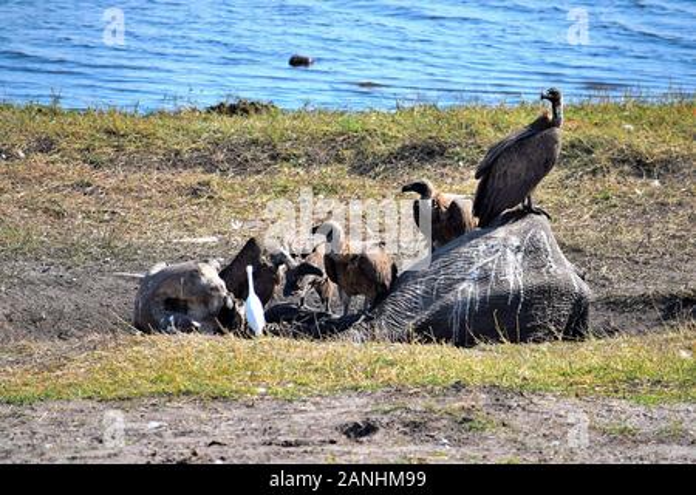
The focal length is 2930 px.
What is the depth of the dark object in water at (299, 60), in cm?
4231.2
